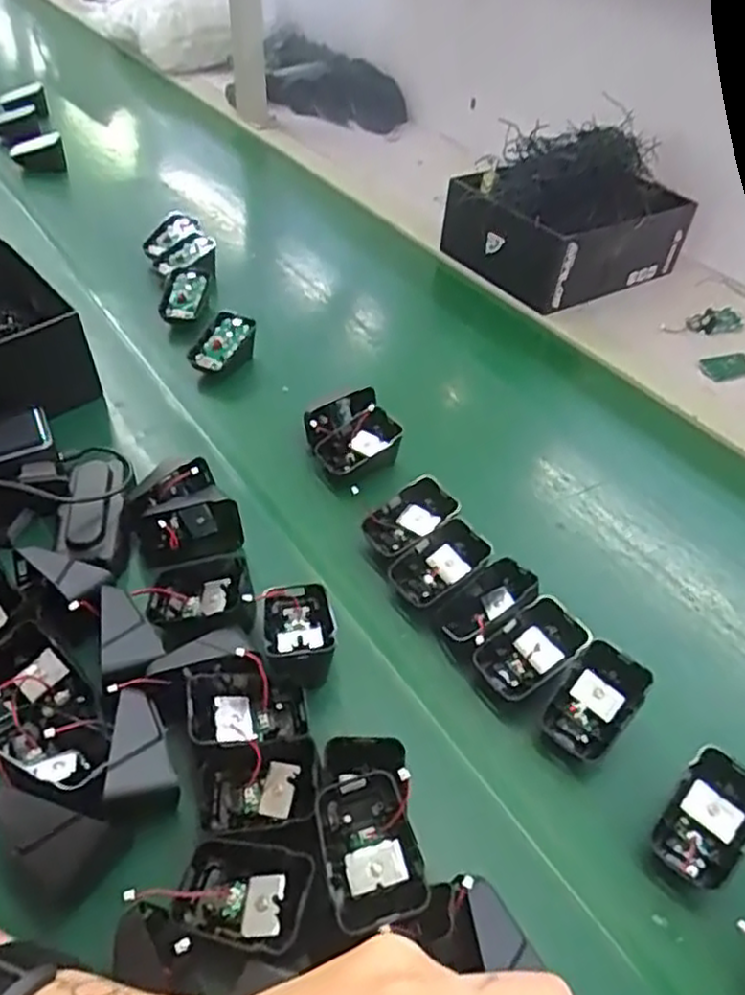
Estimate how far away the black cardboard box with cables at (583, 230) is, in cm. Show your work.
Opposite edges: (444, 216), (694, 216)
Physical size ≈ 30.0 cm
Size in pixels = 694 - 444 = 250 px
Focal length ≈ 710 px
Distance from the camera = focal length · physical size / size in pixels = 710 · 30.0 / 250 = 85.2 cm
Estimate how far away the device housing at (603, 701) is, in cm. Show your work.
Opposite edges: (625, 654), (561, 750)
Physical size ≈ 7.1 cm
Size in pixels = √((625 - 561)² + (750 - 654)²) = 115 px
Distance from the camera = focal length · physical size / size in pixels = 710 · 7.1 / 115 = 43.8 cm
